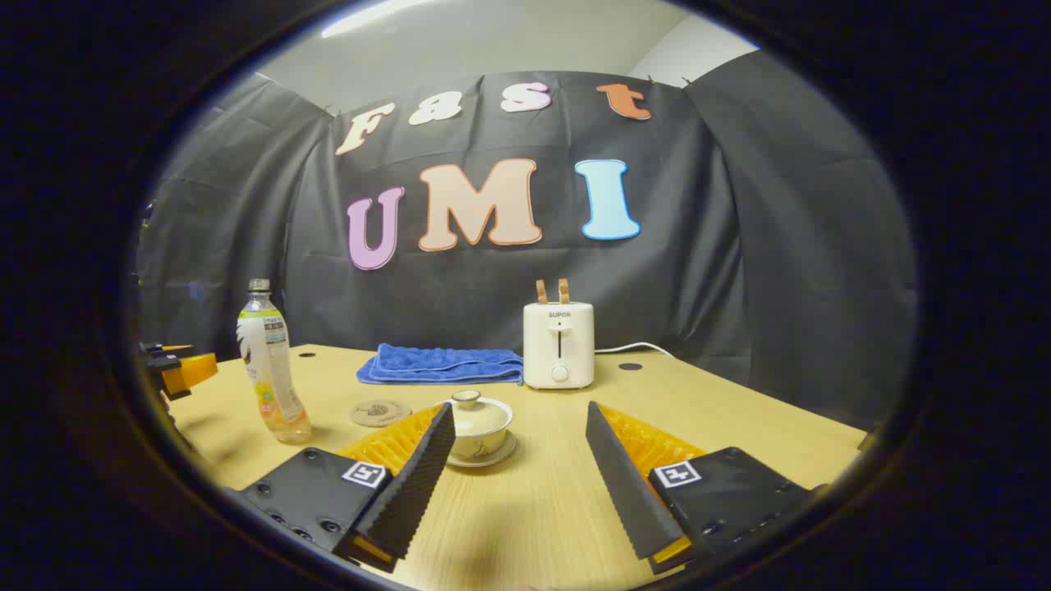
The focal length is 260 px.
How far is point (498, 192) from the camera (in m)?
0.737
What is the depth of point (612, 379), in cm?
50.7
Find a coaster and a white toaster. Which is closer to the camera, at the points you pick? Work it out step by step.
Coaster: pixel (374, 413), depth: about 30.8 cm
White toaster: pixel (556, 322), depth: about 45.8 cm
Compare the depths: 30.8 < 45.8
Answer: coaster
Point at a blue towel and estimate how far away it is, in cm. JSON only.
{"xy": [403, 364], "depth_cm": 50.9}
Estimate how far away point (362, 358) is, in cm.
62.9
